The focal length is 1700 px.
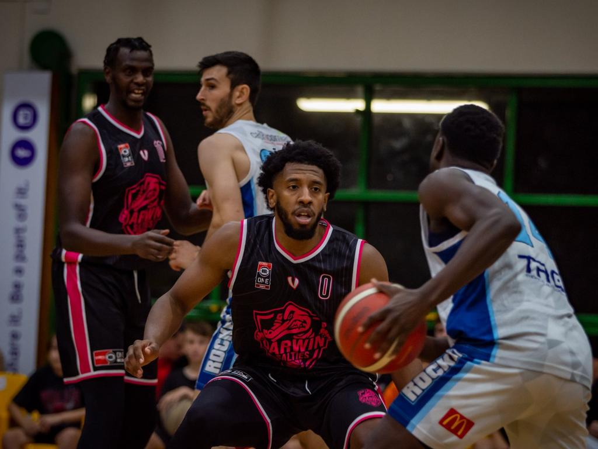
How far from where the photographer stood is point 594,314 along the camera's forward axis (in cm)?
1449

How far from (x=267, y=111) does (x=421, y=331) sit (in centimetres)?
982

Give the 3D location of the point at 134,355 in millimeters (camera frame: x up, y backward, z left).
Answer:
(-512, -6672, 645)

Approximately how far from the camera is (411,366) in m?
7.14

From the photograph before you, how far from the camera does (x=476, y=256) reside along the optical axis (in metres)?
5.57

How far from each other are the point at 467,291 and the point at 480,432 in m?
0.60

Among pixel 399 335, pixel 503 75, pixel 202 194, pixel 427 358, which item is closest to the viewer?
pixel 399 335

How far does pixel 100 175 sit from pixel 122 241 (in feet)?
2.00

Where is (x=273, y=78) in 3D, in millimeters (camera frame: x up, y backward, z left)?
(1326, -15477, 237)

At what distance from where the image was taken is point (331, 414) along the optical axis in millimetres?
6855

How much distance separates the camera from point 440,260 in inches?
253

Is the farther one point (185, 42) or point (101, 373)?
point (185, 42)

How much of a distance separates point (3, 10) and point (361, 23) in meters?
3.53

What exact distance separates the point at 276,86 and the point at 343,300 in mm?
9226

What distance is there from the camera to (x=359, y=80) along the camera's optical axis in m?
15.2

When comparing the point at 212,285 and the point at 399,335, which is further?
the point at 212,285

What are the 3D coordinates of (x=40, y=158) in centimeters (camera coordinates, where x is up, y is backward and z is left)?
(61, -1558, 237)

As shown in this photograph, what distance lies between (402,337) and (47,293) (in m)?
10.5

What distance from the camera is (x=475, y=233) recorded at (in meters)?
5.61

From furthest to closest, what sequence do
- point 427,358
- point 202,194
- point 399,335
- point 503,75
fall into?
point 503,75, point 202,194, point 427,358, point 399,335

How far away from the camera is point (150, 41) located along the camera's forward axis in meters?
15.8

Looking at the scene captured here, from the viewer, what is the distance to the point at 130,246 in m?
7.72

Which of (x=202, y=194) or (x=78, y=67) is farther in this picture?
(x=78, y=67)
